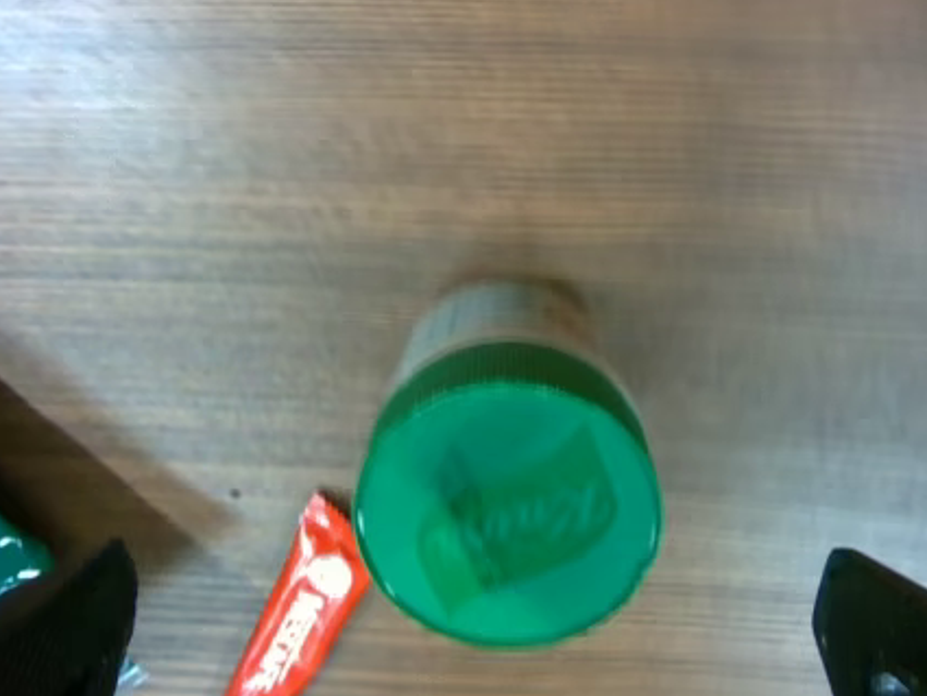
What's the sideways correction so the jaws line up with the red sachet in millimeters? -> 53 millimetres left
In the camera on the hand, the red sachet is how much up or down from the gripper center line in millimeters? -> 112 millimetres down
How far must the jaws travel forward to reach the level of the red sachet in millimeters? -> Approximately 112 millimetres
